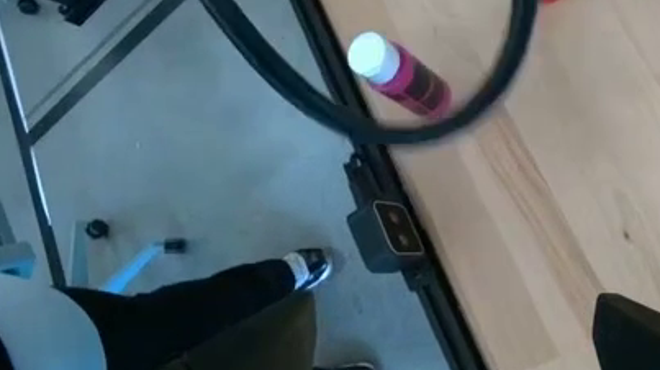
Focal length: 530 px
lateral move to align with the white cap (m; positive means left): 0.033
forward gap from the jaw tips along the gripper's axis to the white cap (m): 0.246
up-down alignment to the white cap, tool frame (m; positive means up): 0.036
